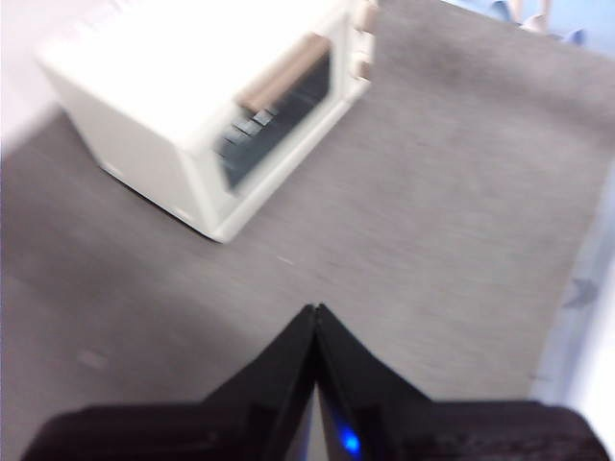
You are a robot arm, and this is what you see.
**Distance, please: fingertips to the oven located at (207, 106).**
34.0 centimetres

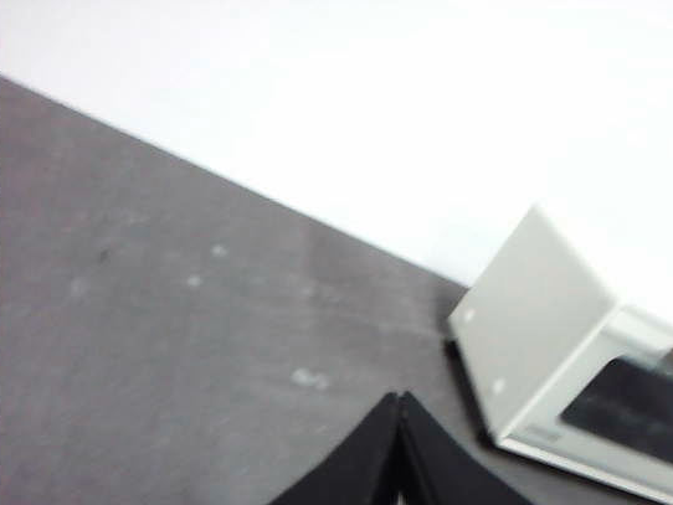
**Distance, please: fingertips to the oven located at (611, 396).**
44.0 centimetres

